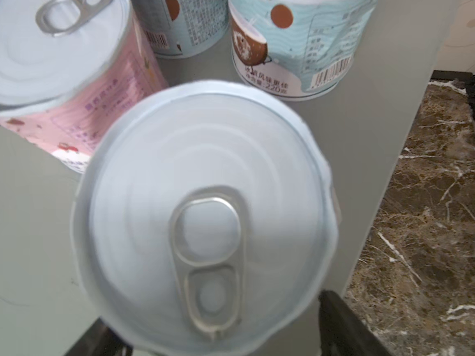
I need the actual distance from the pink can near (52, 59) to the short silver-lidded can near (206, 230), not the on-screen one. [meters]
They're about 0.087m apart.
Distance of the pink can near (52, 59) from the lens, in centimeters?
It's 10.6cm away.
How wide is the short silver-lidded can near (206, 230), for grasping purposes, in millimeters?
Around 73mm, I'd say.
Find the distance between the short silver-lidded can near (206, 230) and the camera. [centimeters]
Around 7.4cm.
